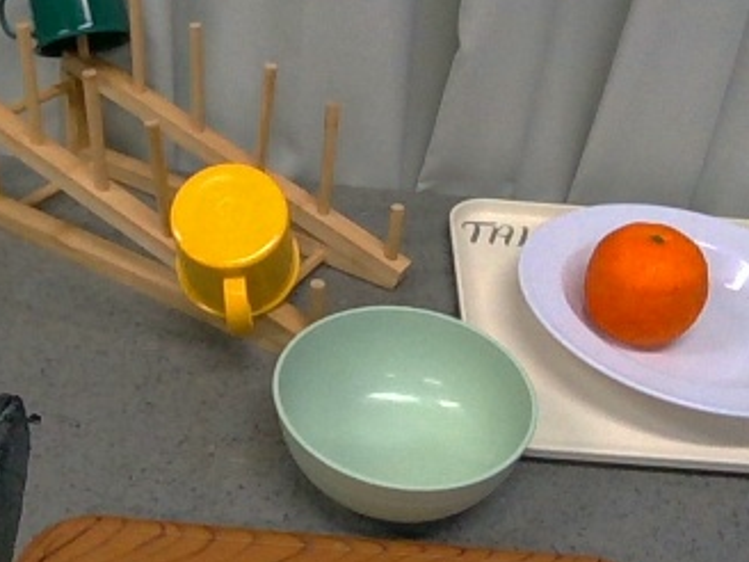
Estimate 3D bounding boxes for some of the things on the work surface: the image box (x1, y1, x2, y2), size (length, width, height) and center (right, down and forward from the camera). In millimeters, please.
1. light green bowl: [274, 306, 537, 523]; [137, 132, 57]; [15, 81, 493] mm

